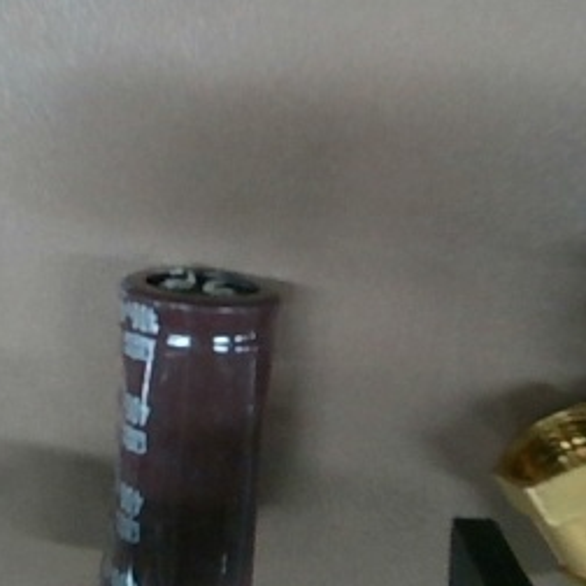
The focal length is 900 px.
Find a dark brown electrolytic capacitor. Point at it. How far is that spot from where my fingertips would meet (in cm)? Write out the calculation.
Where the fingertips would meet: pixel (183, 567), depth ~ 16.4 cm
Dark brown electrolytic capacitor: pixel (198, 326), depth ~ 15.4 cm
Forward = object depth - fingertip depth = 15.4 - 16.4 = -1.0 cm
Right of the fingertips ~ 0.3 cm
Down from the fingertips ~ -4.5 cm
Total distance = sqrt(forward**2 + right**2 + down**2) = sqrt((-1.0)**2 + 0.3**2 + (-4.5)**2) = 4.6 cm
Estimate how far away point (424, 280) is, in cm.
18.0
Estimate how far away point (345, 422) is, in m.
0.18
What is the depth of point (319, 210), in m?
0.18
